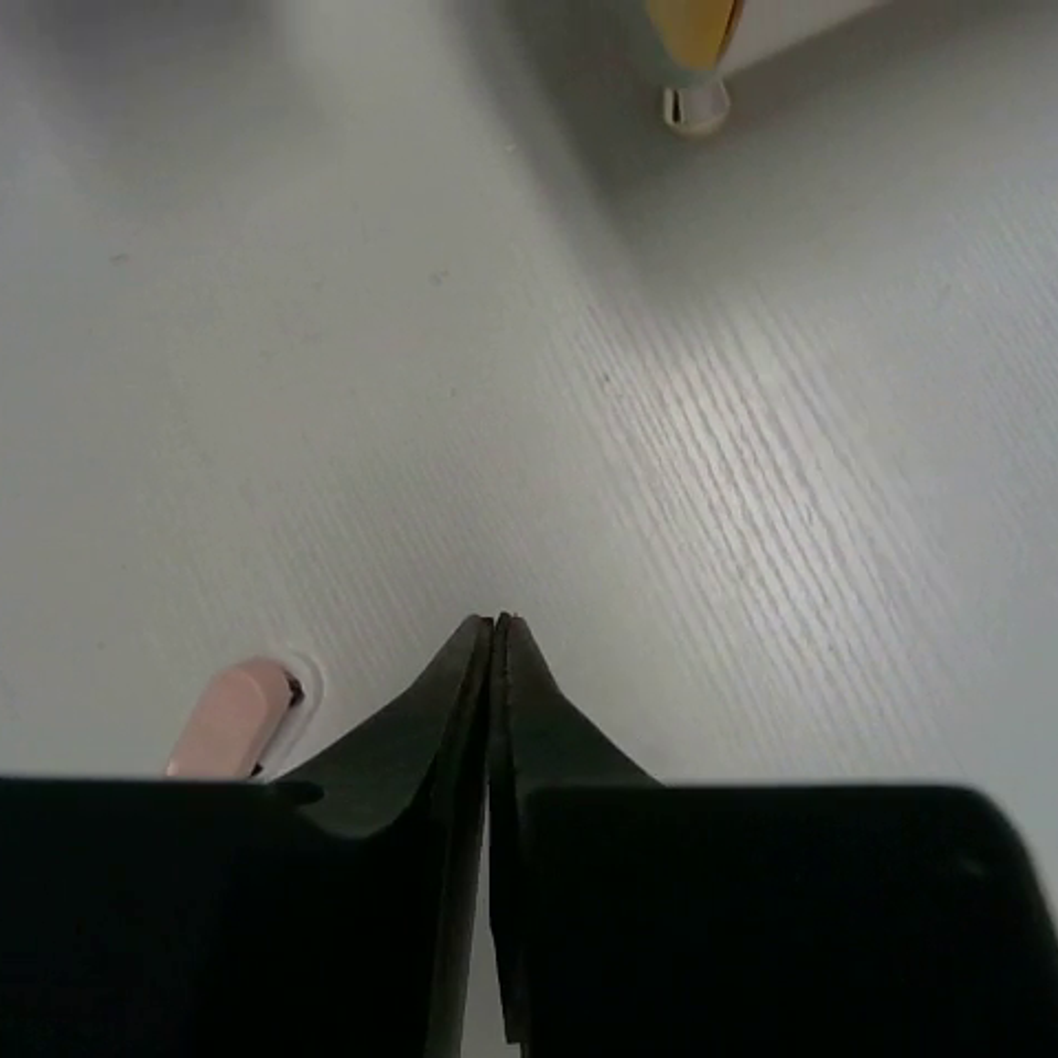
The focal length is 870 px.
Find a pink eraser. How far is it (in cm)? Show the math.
Location: (250, 695)
Edges: (197, 703), (266, 746)
Apparent size = sqrt((266 - 197)^2 + (746 - 703)^2) = 81 px
Actual size: about 2.5 cm
Distance from the camera = focal length * actual size / apparent size = 870 * 2.5 / 81 = 26.9 cm
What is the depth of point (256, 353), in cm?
31.4
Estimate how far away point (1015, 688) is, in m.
0.276
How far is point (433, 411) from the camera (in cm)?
30.4
